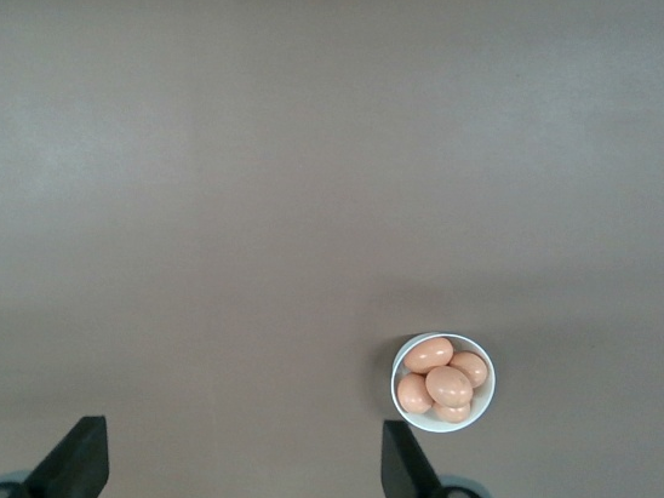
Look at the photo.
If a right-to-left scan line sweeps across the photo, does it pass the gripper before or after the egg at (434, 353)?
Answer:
after
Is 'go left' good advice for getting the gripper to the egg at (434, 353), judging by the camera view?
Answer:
no
